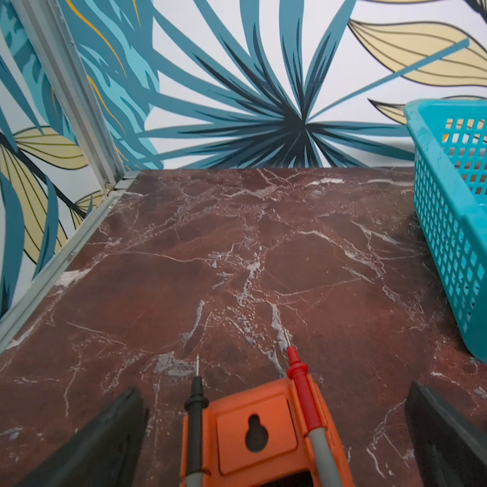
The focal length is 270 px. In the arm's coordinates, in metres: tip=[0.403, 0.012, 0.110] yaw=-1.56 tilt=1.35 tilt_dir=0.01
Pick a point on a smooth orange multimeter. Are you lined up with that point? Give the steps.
Smooth orange multimeter: pixel (254, 435)
Spot straight below the gripper: (275, 453)
Error right in the image ≈ -0.011 m
Error up in the image ≈ 0.009 m
Image right, in the arm's axes = (cos(yaw), sin(yaw)) = (cos(-1.56), sin(-1.56)) = (0.011, -1.000)
Image up, in the arm's axes = (-sin(yaw), cos(yaw)) = (1.000, 0.011)
Move = error right × image right + error up × image up = -0.011 × (0.011, -1.000) + 0.009 × (1.000, 0.011) = (0.009, 0.011) m
Goal = tip + move = (0.403, 0.012) + (0.009, 0.011) = (0.412, 0.023) m
Distance to move = √(0.009² + 0.011²) = 0.014 m
Lined up (within 0.02 m)? 0.014 < 0.02, so yes
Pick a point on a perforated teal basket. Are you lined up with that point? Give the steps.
Perforated teal basket: pixel (442, 235)
Spot straight below the gripper: (275, 453)
Error right in the image ≈ 0.137 m
Error up in the image ≈ 0.135 m
Image right, in the arm's axes = (cos(yaw), sin(yaw)) = (cos(-1.56), sin(-1.56)) = (0.011, -1.000)
Image up, in the arm's axes = (-sin(yaw), cos(yaw)) = (1.000, 0.011)
Move = error right × image right + error up × image up = 0.137 × (0.011, -1.000) + 0.135 × (1.000, 0.011) = (0.137, -0.136) m
Goal = tip + move = (0.403, 0.012) + (0.137, -0.136) = (0.540, -0.124) m
Distance to move = √(0.137² + (-0.136)²) = 0.193 m
Lined up (within 0.02 m)? 0.193 ≥ 0.02, so no
